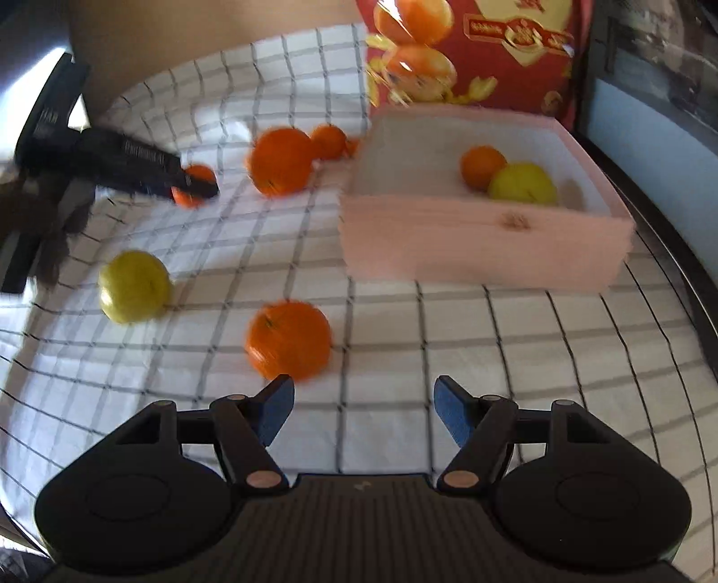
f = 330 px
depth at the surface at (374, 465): 15.6 centimetres.
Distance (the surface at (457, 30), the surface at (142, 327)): 40.6 centimetres.
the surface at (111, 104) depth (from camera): 36.5 centimetres.
